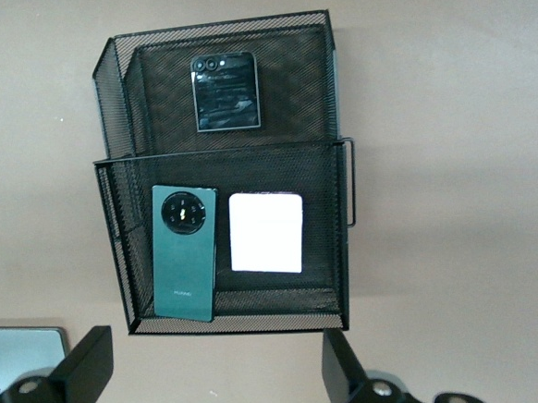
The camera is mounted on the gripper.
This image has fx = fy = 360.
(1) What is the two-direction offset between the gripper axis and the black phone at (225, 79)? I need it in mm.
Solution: Move the gripper 8 millimeters to the left and 172 millimeters up.
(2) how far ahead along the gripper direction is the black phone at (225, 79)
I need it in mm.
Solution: It's 252 millimeters.
